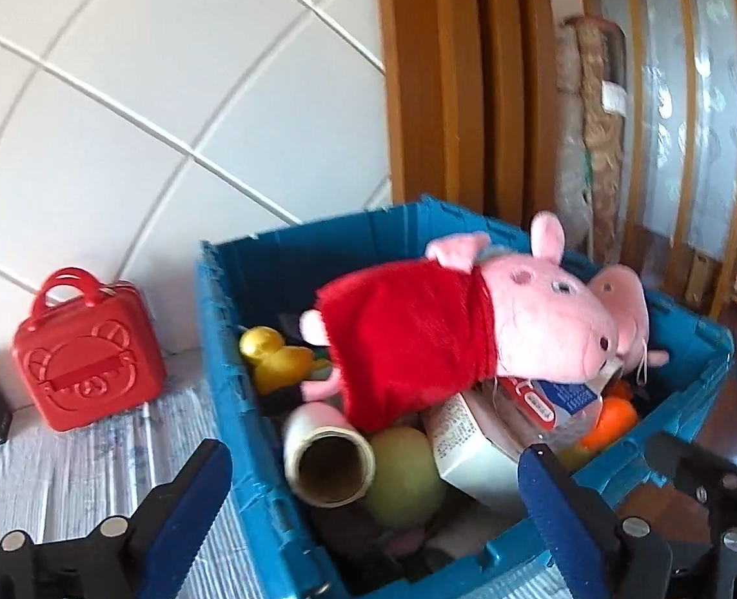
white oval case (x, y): no white oval case in this image
farther item, pixel (214, 212) vs the green ball: pixel (214, 212)
camera depth of pixel (617, 423) (centimetres): 23
